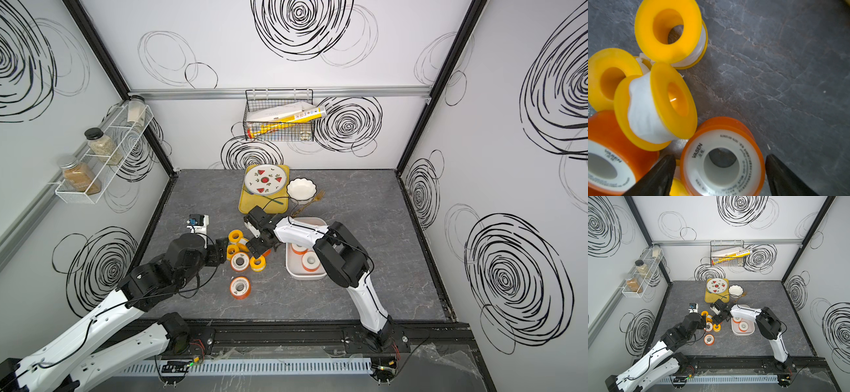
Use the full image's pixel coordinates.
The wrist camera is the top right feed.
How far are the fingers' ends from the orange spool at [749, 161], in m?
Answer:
about 0.025 m
